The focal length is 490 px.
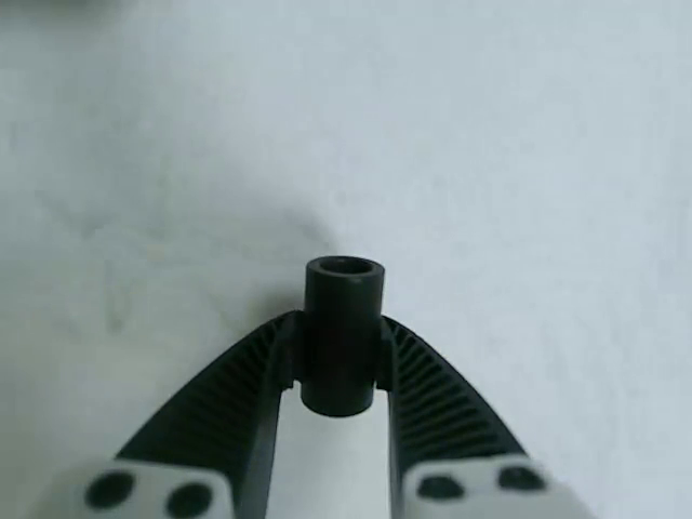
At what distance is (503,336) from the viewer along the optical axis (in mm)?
146

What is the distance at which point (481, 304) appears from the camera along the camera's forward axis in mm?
145

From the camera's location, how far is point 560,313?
0.145m

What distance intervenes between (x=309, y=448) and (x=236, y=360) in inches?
2.06

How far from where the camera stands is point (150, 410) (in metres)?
0.147

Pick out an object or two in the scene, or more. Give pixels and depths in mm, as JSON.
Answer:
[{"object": "upright black sleeve", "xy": [343, 313], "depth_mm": 119}]

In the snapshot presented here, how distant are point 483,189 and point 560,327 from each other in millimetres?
47

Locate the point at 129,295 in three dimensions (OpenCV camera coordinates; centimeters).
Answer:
(-6.7, 1.1, 14.5)

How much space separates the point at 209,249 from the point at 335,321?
0.049m

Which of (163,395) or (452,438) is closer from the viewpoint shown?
(452,438)

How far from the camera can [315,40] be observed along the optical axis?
142 millimetres

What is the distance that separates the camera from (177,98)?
0.142 m

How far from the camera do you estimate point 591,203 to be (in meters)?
0.144

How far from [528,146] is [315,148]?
0.205 ft

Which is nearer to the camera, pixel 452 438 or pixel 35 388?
pixel 452 438

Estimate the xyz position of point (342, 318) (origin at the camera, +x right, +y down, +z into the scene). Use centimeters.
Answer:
(-0.3, 1.4, 11.9)

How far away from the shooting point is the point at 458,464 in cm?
7.9
